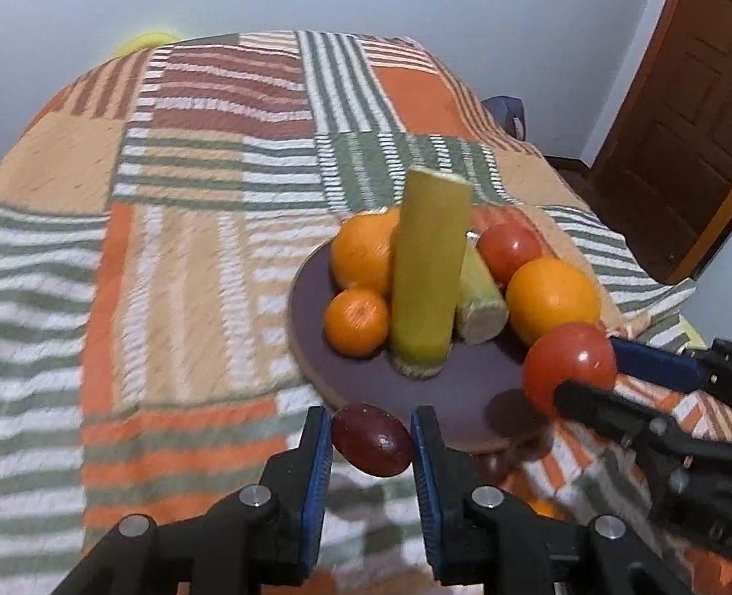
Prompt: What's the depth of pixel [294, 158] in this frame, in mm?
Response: ~391 mm

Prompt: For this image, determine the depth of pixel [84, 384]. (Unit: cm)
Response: ~18.9 cm

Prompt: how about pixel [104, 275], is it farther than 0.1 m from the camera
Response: yes

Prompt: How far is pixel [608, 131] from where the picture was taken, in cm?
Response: ~177.5 cm

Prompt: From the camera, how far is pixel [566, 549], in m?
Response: ~0.060 m

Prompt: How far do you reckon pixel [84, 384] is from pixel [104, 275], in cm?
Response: ~9.0 cm

